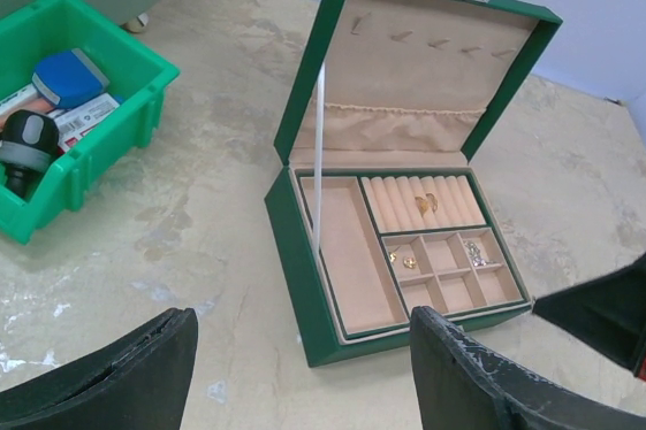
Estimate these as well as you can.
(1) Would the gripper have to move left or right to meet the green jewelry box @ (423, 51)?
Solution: Should be right.
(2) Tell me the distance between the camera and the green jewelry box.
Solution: About 42.6 centimeters from the camera.
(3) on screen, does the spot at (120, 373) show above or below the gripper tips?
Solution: The spot at (120, 373) appears below the gripper tips in the photo.
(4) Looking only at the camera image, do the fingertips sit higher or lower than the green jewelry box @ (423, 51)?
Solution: In the camera image, the fingertips appear lower than the green jewelry box @ (423, 51).
